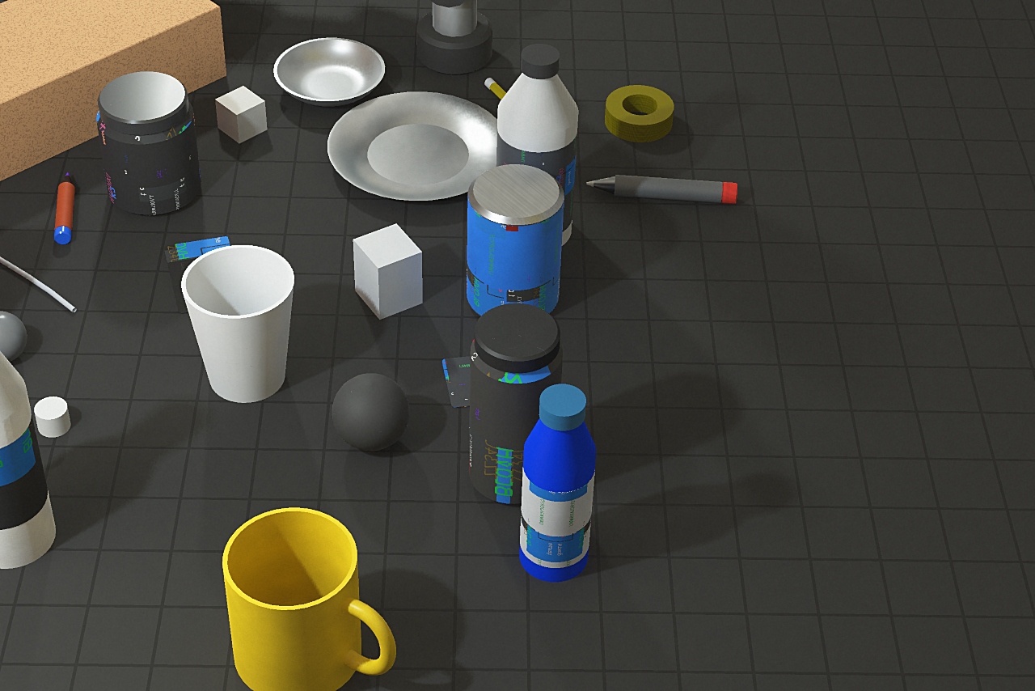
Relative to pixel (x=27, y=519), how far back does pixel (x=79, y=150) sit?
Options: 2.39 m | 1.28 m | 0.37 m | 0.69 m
0.37 m
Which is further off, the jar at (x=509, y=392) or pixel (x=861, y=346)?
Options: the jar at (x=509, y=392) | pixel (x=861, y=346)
pixel (x=861, y=346)
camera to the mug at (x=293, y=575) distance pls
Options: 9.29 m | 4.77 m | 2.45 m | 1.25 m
1.25 m
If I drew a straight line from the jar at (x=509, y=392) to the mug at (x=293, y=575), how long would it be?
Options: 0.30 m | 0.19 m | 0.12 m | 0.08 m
0.19 m
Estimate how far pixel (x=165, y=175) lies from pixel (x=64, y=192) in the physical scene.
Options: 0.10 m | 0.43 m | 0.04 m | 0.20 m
0.10 m
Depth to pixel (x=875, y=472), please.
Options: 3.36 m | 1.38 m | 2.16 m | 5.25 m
1.38 m
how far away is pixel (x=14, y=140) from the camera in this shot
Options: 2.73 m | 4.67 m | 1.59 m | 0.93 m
1.59 m
